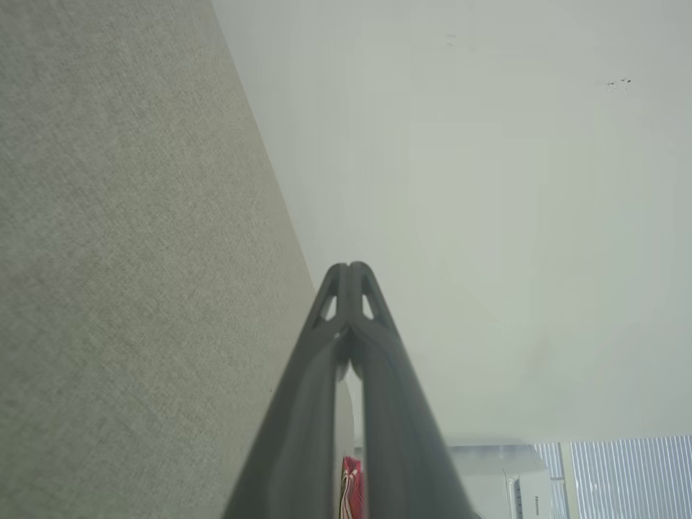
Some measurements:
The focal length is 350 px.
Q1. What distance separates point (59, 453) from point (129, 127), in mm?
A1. 150

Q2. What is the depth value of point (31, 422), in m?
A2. 0.132

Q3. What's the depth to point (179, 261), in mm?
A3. 212

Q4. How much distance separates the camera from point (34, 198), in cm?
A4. 13.5

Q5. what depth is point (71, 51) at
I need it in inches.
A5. 5.9

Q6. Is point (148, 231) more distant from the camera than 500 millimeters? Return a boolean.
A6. False

